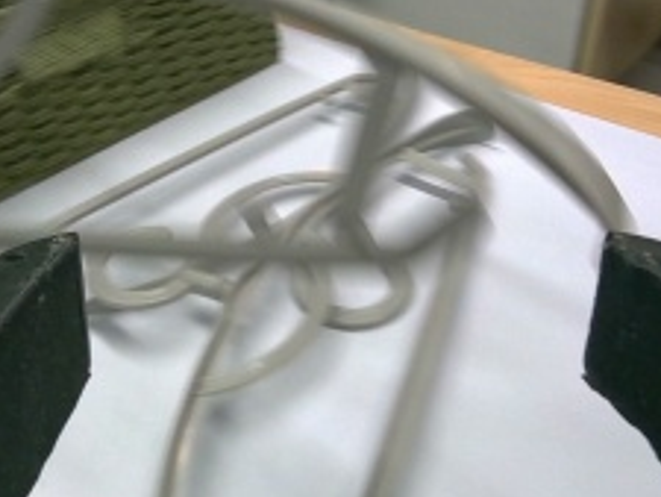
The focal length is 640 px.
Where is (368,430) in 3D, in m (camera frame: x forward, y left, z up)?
(0.288, -0.016, -0.080)

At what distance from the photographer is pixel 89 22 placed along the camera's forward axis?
0.424 meters

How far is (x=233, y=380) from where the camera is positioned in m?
0.287

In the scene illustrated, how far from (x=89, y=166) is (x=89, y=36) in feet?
0.303

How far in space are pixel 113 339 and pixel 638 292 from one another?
291 millimetres

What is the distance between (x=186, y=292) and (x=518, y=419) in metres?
0.168

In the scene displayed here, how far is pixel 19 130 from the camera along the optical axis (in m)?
0.417

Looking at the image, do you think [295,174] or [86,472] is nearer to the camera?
[86,472]

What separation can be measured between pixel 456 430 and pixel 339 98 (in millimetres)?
305

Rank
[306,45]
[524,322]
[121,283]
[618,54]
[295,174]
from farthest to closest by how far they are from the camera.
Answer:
[618,54] → [306,45] → [295,174] → [121,283] → [524,322]

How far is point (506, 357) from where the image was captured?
315 millimetres

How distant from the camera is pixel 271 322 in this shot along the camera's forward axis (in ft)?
1.109

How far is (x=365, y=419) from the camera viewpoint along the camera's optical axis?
0.292 meters

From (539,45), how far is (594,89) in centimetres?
112.7

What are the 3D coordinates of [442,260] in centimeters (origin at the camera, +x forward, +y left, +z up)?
(36.5, -6.2, -0.6)

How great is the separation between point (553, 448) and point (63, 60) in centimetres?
37.9

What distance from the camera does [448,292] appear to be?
1.138 feet

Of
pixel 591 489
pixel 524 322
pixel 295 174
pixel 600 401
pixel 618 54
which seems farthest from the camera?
pixel 618 54

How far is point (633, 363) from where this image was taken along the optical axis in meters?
0.094

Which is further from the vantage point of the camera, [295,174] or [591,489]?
[295,174]

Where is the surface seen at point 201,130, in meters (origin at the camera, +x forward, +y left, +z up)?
(0.488, 0.101, 0.092)

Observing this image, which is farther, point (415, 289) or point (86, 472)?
point (415, 289)

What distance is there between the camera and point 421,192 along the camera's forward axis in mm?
414
